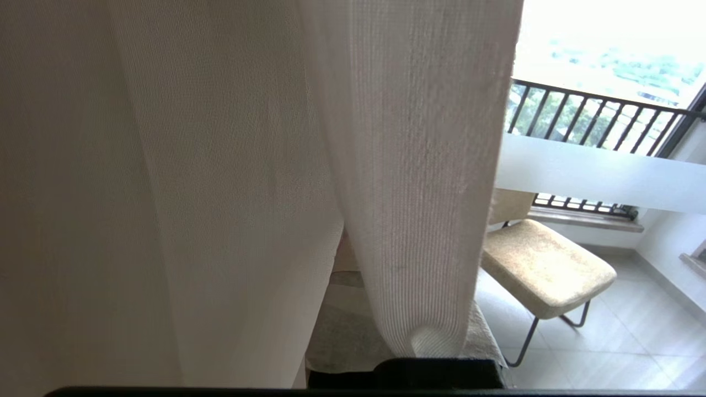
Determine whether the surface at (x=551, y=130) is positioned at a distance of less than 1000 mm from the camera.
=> no
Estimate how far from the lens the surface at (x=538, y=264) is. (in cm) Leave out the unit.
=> 175.6
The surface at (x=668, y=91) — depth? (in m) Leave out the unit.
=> 2.189
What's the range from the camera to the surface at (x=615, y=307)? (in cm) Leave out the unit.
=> 218.3
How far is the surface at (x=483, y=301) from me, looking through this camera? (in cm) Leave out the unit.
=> 197.5
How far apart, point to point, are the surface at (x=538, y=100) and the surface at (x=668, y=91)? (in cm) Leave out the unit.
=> 88.0
